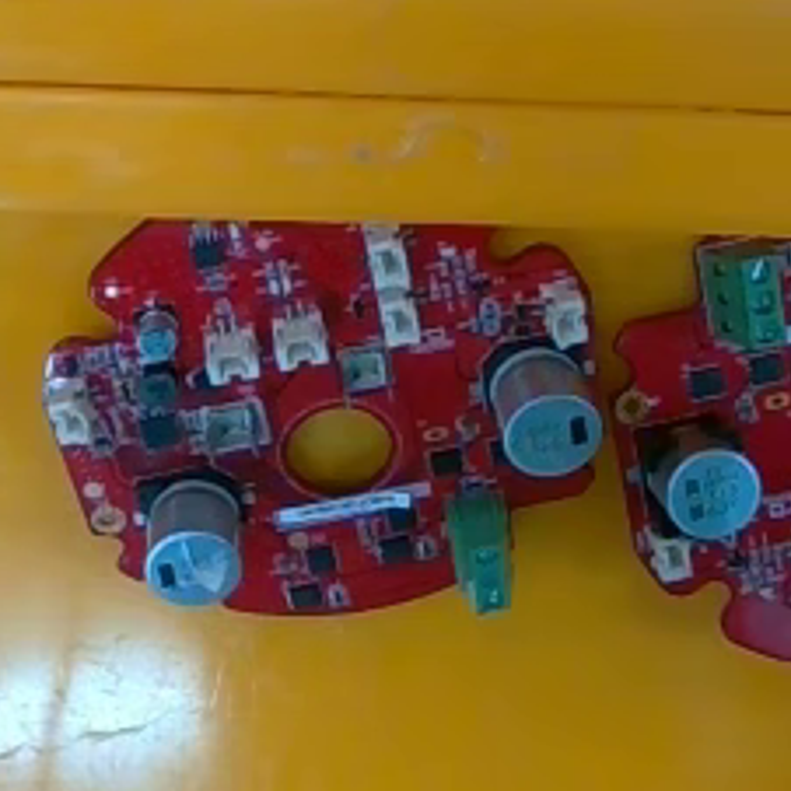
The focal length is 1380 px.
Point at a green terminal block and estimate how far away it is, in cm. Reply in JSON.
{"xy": [477, 530], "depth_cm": 24.1}
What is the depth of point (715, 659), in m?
0.269
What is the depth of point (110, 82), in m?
0.154
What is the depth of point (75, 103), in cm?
15.5
